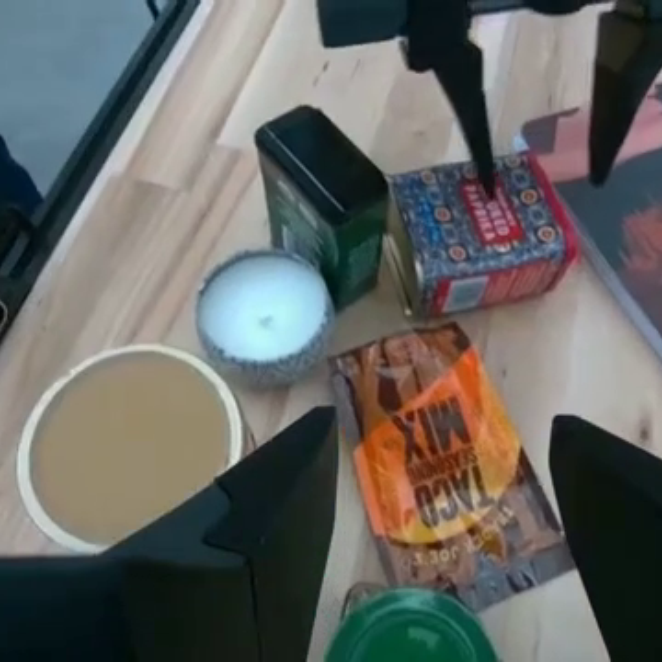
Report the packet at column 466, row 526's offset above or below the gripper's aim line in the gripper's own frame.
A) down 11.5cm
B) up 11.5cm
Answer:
A
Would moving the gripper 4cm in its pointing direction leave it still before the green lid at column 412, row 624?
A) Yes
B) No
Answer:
B
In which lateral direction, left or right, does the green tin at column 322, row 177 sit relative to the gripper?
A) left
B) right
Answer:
A
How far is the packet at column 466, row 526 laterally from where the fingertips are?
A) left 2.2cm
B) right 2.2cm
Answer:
B
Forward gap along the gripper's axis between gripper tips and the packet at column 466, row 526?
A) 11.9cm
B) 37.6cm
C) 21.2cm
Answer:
A
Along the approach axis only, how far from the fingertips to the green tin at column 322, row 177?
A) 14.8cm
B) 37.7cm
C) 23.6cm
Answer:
A
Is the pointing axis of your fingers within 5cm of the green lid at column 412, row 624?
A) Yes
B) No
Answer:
B
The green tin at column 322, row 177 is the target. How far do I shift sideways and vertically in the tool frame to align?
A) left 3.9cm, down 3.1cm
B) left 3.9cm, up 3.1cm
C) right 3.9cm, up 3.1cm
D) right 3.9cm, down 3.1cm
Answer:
B
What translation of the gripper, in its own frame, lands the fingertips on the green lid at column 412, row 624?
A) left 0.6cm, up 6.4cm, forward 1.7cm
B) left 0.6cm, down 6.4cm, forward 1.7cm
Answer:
B
